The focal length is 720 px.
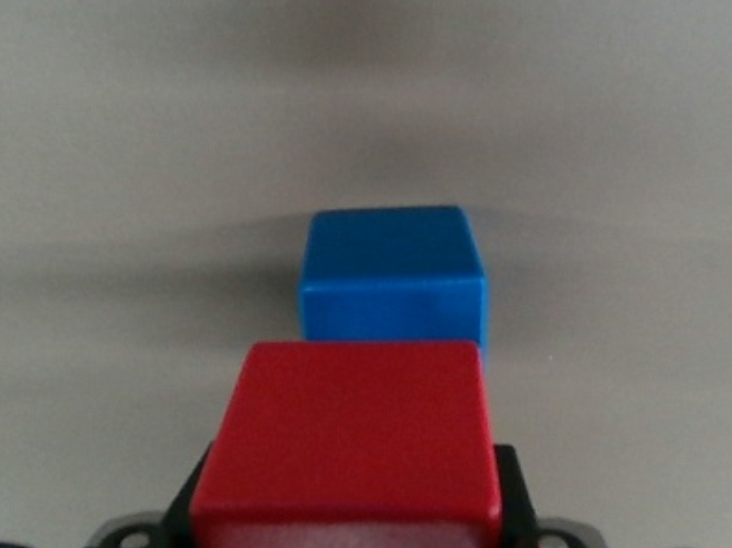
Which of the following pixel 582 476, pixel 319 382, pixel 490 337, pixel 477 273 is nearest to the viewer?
pixel 319 382

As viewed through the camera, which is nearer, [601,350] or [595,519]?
[601,350]

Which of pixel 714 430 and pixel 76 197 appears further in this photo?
pixel 714 430

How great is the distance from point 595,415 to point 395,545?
6.45 inches

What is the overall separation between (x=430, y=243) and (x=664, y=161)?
8.3 centimetres

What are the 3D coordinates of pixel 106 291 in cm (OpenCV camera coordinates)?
(-8.6, 0.5, 24.5)

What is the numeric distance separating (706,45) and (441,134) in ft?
0.28

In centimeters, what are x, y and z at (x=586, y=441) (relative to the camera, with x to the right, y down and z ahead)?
(8.4, 6.3, 27.2)

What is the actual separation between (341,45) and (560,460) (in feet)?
0.57

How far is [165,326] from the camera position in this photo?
9.87 inches

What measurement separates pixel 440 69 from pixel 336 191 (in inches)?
1.99

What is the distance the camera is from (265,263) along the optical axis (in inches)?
9.44

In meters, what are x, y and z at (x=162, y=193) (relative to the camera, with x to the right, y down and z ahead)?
(-0.064, -0.026, 0.229)

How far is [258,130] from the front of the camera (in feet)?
0.72

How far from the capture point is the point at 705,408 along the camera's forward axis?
0.870ft

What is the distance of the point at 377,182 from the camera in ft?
0.74

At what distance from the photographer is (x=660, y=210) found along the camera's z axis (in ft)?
0.75

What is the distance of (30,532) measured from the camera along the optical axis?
29.2cm

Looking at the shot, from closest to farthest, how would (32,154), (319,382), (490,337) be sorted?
(319,382), (32,154), (490,337)

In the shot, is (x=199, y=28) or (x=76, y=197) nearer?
(x=199, y=28)

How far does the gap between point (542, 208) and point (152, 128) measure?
0.408 feet

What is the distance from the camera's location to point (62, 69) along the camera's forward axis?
0.694ft

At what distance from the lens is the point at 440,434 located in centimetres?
13.8
